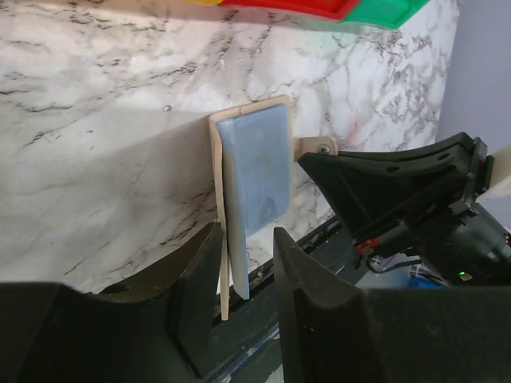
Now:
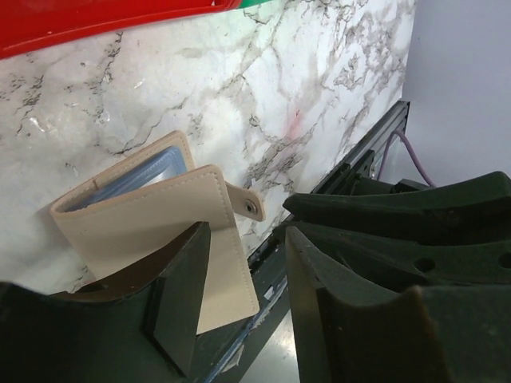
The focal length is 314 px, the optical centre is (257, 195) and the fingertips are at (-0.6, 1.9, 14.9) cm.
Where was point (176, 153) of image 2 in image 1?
[283, 112]
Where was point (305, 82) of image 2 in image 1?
[363, 101]
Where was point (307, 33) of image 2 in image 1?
[368, 64]
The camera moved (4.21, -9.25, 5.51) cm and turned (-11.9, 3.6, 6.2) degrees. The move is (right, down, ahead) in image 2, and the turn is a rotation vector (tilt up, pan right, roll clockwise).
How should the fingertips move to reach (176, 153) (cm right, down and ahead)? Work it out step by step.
Same point in image 1: (283, 112)
Lens distortion: small
With the camera's turn undone = (283, 112) rotated by (11.9, -3.6, -6.2) degrees = (251, 36)
Shift in y = 36 - 153 = -117 px
Pixels from centre = 36 - 195 = -159 px
Depth = (focal length × move down - pixels from centre × move ahead) / shift = (314 × (-9.25) - (-159) × 5.51) / (-117) = (-2904.5 - (-876.09)) / (-117) = -2028.41 / (-117) = 17.3 cm
Right of the camera = (x - centre x) × depth / focal length = (176 - 257) × 17.3 / 314 = -4.5 cm
Down from the camera = (y - centre y) × depth / focal length = (153 - 195) × 17.3 / 314 = -2.3 cm
Offset = (right, down, depth) - fingertips = (-4.5, -2.3, 17.3) - (-0.6, 1.9, 14.9) = (-3.9, -4.2, 2.4) cm
Between the fingers? no
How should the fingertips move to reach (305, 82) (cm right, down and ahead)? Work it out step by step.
Same point in image 1: (363, 101)
Lens distortion: small
With the camera's turn undone = (363, 101) rotated by (11.9, -3.6, -6.2) degrees = (335, 16)
Shift in y = 16 - 82 = -66 px
Pixels from centre = 16 - 195 = -179 px
Depth = (focal length × move down - pixels from centre × move ahead) / shift = (314 × (-9.25) - (-179) × 5.51) / (-66) = (-2904.5 - (-986.29)) / (-66) = -1918.21 / (-66) = 29.1 cm
Right of the camera = (x - centre x) × depth / focal length = (305 - 257) × 29.1 / 314 = 4.4 cm
Down from the camera = (y - centre y) × depth / focal length = (82 - 195) × 29.1 / 314 = -10.5 cm
Offset = (right, down, depth) - fingertips = (4.4, -10.5, 29.1) - (-0.6, 1.9, 14.9) = (5.0, -12.4, 14.2) cm
Between the fingers? no
